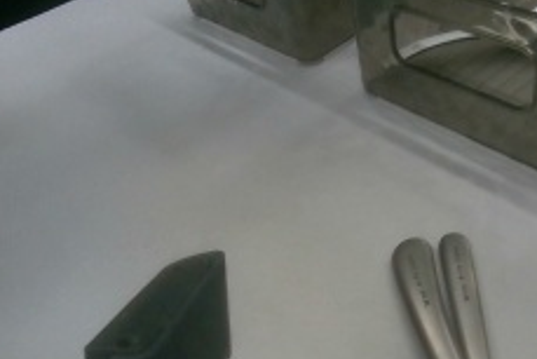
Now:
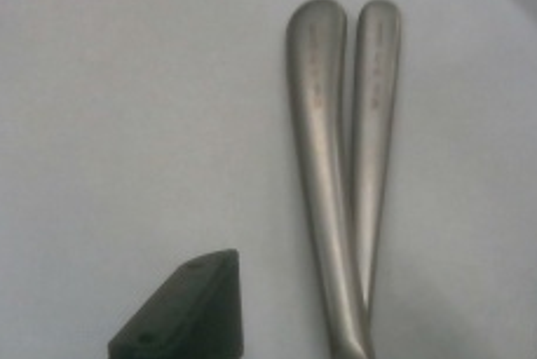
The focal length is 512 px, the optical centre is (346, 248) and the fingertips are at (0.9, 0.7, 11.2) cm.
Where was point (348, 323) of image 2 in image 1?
out of view
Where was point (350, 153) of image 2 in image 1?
[456, 334]
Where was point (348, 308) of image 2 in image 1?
out of view
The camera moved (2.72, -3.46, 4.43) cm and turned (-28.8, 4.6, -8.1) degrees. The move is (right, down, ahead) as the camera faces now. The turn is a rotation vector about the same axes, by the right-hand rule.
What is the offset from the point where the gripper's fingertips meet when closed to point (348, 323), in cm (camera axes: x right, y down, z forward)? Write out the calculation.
Same point in image 1: out of view, so can't triangulate
Depth ≈ 13.1 cm
Right of the camera = (x − centre x) × depth / focal length = (348 − 346) × 13.1 / 512 = 0.1 cm
Down from the camera = (y − centre y) × depth / focal length = (323 − 248) × 13.1 / 512 = 1.9 cm
From the fingertips = (right, down, depth) − fingertips = (0.1, 1.9, 13.1) − (0.9, 0.7, 11.2) = (-0.8, 1.2, 1.9) cm
Between the fingers? maybe
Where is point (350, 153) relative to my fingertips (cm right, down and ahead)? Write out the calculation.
Same point in image 1: (456, 334)
Lens distortion: small
Corrected for the turn = (456, 334) rotated by (28.8, -4.6, 8.1) degrees = (422, 83)
Shift in x = 422 − 350 = 72 px
Pixels from centre = 422 − 346 = 76 px
Depth = (focal length × move right − pixels from centre × move ahead) / shift = (512 × 2.72 − 76 × 4.43) / 72 = (1392.64 − 336.68) / 72 = 1055.96 / 72 = 14.7 cm
Right of the camera = (x − centre x) × depth / focal length = (350 − 346) × 14.7 / 512 = 0.1 cm
Down from the camera = (y − centre y) × depth / focal length = (153 − 248) × 14.7 / 512 = -2.7 cm
From the fingertips = (right, down, depth) − fingertips = (0.1, -2.7, 14.7) − (0.9, 0.7, 11.2) = (-0.8, -3.4, 3.5) cm
Between the fingers? no
